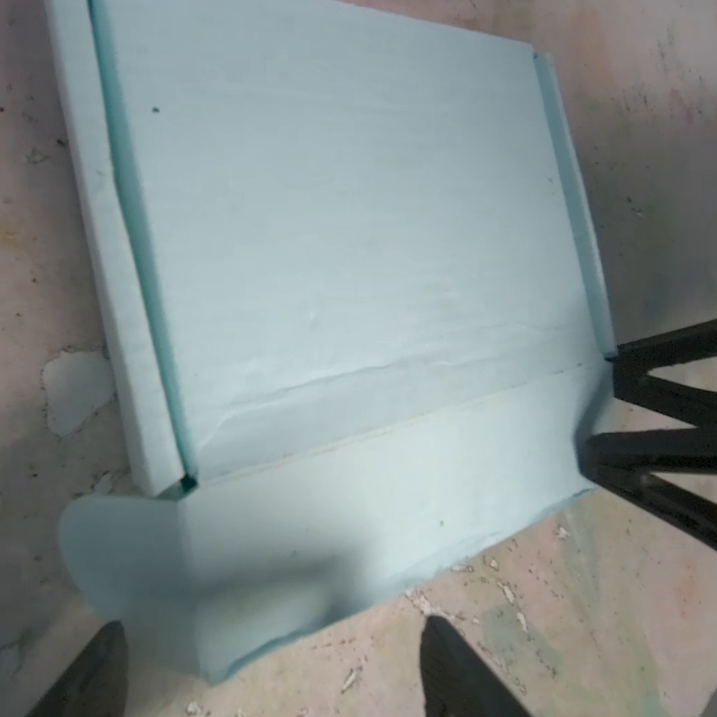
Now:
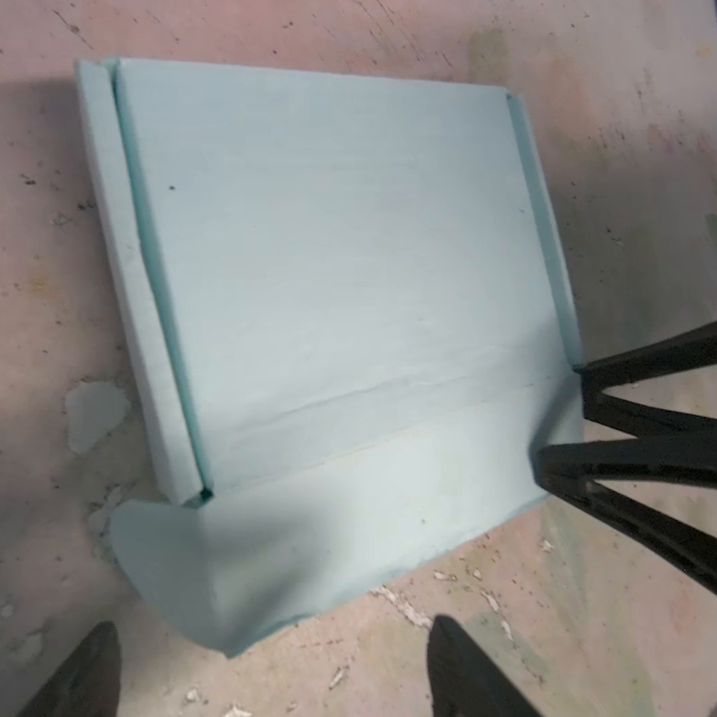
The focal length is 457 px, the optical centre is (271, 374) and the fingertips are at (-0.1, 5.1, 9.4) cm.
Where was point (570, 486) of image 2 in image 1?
[621, 478]
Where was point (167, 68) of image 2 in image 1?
out of view
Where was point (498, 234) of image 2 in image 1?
[524, 203]
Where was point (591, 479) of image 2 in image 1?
[647, 470]
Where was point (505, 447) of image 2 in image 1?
[537, 439]
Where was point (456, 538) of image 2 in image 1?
[478, 542]
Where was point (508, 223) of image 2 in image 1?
[534, 192]
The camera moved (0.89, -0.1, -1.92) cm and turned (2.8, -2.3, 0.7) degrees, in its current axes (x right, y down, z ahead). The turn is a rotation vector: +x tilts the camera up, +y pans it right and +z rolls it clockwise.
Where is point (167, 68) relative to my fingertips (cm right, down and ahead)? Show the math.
In image 1: out of view, so can't triangulate
Depth ≈ 12.1 cm
Right of the camera ≈ -2.8 cm
Down from the camera ≈ -7.6 cm
From the fingertips = (right, down, depth) − fingertips = (-2.8, -7.6, 12.1) − (-0.1, 5.1, 9.4) = (-2.7, -12.7, 2.7) cm
If I closed now, would that point be between the fingertips? no
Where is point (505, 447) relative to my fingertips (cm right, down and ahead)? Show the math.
In image 1: (537, 439)
Lens distortion: small
Corrected for the turn = (537, 439) rotated by (-2.8, 2.3, -0.7) degrees = (565, 460)
Shift in x = 565 − 505 = 60 px
Pixels from centre = 565 − 271 = 294 px
Depth = (focal length × move right − pixels from centre × move ahead) ÷ shift = (457 × 0.89 − 294 × (-1.92)) ÷ 60 = (406.73 − (-564.48)) ÷ 60 = 971.21 ÷ 60 = 16.2 cm
Right of the camera ≈ 8.3 cm
Down from the camera ≈ 2.4 cm
From the fingertips = (right, down, depth) − fingertips = (8.3, 2.4, 16.2) − (-0.1, 5.1, 9.4) = (8.4, -2.7, 6.8) cm
If I closed now, would that point be between the fingertips? no
